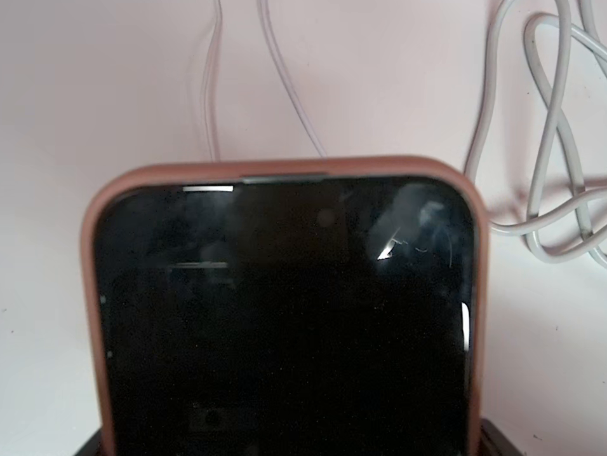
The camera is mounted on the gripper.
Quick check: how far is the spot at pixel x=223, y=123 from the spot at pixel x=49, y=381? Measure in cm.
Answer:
Best guess: 15.1 cm.
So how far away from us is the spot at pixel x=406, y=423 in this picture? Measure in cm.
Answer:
The depth is 8.4 cm.
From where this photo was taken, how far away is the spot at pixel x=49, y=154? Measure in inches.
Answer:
8.5 in, roughly.
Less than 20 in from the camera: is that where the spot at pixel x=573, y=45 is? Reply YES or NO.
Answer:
YES
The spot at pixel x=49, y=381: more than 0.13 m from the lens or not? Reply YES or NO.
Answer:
YES
